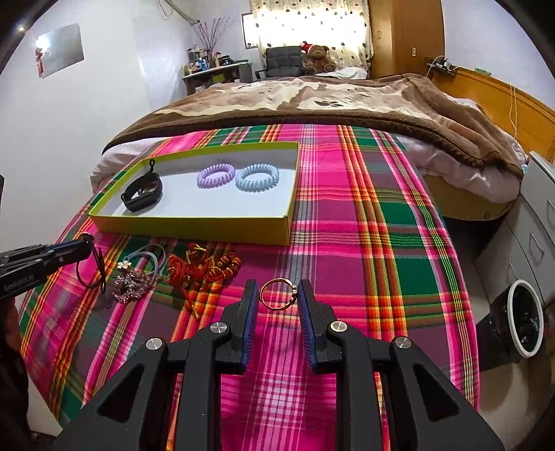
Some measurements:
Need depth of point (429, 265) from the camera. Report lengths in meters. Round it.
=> Around 0.15 m.
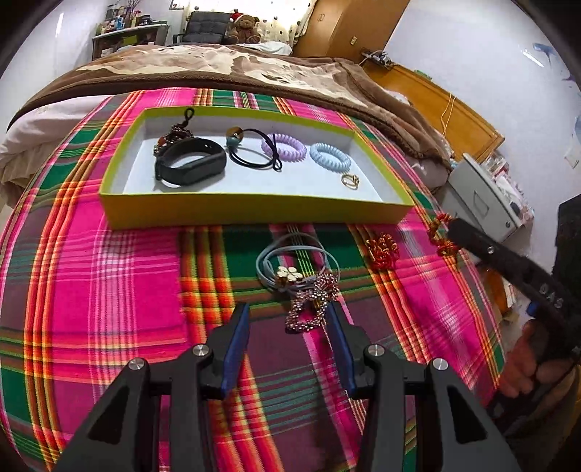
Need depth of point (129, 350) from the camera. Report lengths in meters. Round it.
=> Around 0.09 m.
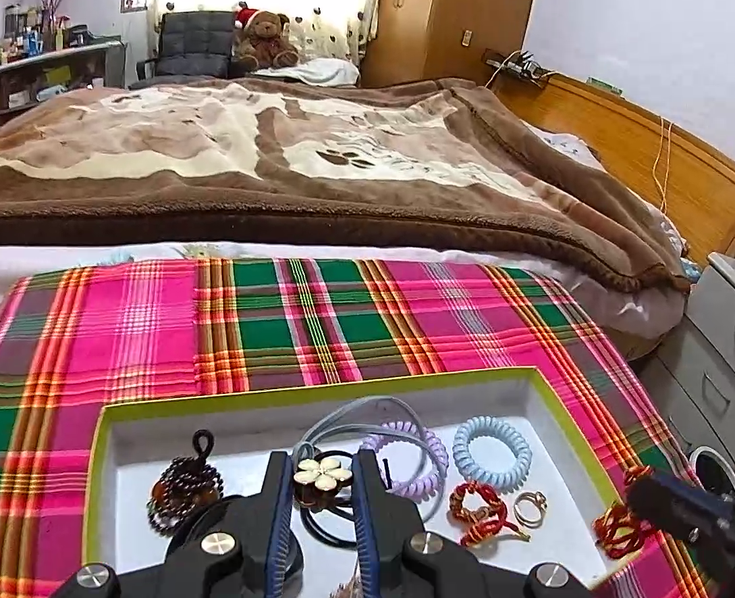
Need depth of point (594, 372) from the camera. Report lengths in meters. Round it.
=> Around 0.34 m.
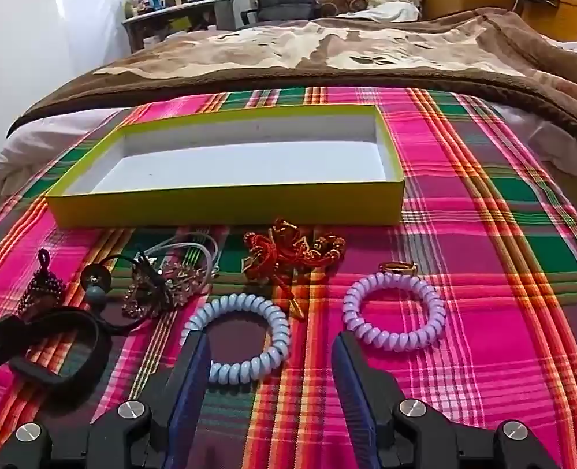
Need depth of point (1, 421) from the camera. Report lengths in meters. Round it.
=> Around 0.12 m.
